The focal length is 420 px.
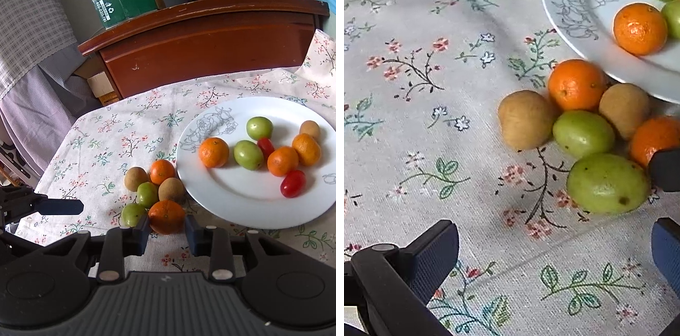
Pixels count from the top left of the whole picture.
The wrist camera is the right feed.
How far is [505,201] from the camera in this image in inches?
7.88

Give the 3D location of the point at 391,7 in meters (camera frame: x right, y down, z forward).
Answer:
(-0.090, -0.114, 0.279)

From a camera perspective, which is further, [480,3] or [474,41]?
[480,3]

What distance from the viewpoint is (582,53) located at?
0.227 meters

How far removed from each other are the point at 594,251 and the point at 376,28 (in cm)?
20.9

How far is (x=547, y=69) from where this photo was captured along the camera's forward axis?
245mm

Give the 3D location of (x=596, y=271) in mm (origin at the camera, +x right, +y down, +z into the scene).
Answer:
(37, 46, 177)

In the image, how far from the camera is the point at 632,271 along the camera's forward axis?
17.6 centimetres

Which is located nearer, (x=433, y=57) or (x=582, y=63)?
(x=582, y=63)

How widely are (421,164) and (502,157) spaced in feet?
0.139

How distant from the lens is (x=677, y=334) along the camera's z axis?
0.214ft

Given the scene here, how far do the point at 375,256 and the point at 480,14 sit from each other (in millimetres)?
211

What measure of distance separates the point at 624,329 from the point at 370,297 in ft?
0.385

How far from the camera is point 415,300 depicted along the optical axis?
83 millimetres

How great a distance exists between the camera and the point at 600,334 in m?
0.162

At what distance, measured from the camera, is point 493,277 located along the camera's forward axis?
7.01 inches

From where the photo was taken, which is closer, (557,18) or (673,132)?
(673,132)
